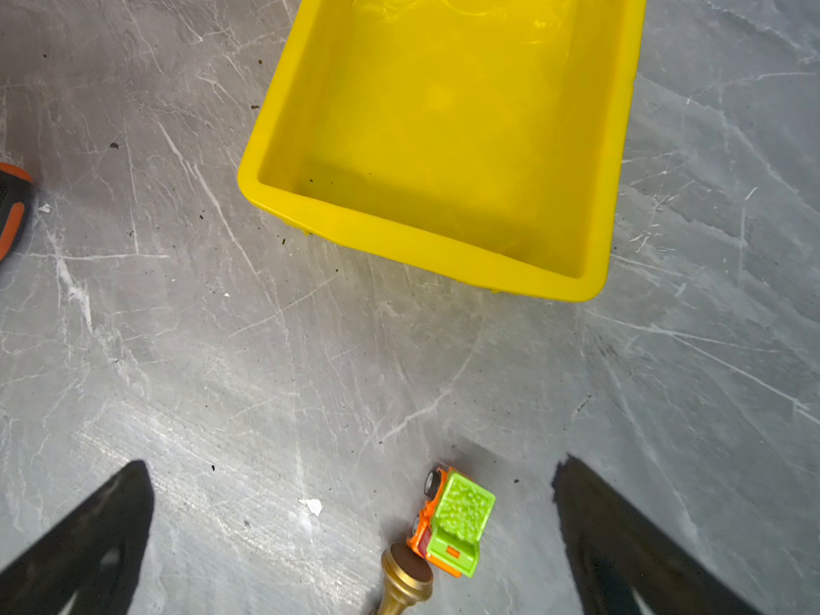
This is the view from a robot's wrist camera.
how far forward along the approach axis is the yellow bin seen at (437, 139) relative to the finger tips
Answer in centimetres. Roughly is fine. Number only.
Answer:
22
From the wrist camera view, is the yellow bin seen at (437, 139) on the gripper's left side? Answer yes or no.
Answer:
no
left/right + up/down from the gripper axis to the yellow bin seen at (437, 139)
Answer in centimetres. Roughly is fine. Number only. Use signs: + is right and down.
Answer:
(5, -3)
